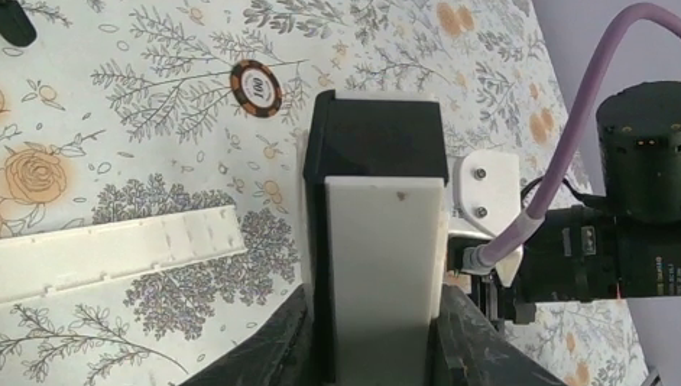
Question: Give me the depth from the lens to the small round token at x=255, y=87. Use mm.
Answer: 417 millimeters

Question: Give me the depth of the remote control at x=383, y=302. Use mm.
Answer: 109 millimeters

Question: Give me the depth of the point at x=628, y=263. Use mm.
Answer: 331 millimeters

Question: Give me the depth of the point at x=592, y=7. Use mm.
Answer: 805 millimeters

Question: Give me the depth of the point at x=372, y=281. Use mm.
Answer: 106 millimeters

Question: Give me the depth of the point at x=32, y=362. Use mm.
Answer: 278 millimeters

